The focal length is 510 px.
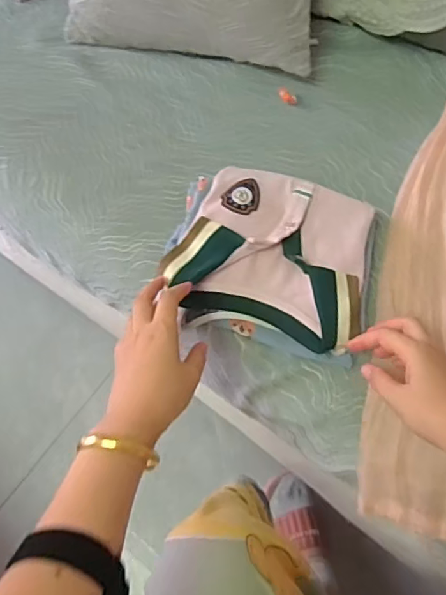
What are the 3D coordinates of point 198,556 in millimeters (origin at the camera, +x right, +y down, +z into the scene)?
(-16, 202, 464)

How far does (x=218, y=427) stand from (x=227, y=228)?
48.6cm

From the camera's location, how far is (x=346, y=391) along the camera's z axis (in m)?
0.577

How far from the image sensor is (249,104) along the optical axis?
2.401ft

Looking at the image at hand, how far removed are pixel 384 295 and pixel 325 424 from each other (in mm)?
159

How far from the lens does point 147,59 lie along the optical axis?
781mm

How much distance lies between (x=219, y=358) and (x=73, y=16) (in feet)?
2.008

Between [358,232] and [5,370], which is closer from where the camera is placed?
[358,232]

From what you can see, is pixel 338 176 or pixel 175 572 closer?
pixel 175 572

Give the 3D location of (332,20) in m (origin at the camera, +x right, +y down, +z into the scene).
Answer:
(0.183, -0.464, 0.772)

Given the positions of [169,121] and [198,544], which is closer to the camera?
[198,544]

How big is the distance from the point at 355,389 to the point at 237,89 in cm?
46.8

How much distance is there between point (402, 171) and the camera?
665mm

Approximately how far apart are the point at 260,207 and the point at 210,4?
0.328m

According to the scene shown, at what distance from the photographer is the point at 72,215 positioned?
0.693m

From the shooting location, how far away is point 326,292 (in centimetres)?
56.0

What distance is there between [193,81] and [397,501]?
618mm

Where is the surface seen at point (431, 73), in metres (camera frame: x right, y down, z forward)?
(0.326, -0.350, 0.720)

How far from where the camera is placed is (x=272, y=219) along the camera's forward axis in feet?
1.957

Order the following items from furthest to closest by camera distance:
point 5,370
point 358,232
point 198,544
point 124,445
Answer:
1. point 5,370
2. point 358,232
3. point 198,544
4. point 124,445

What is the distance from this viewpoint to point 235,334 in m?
0.612

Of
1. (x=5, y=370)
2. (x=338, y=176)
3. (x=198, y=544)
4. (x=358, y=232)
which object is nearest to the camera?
(x=198, y=544)

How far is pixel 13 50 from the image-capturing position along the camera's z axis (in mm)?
843
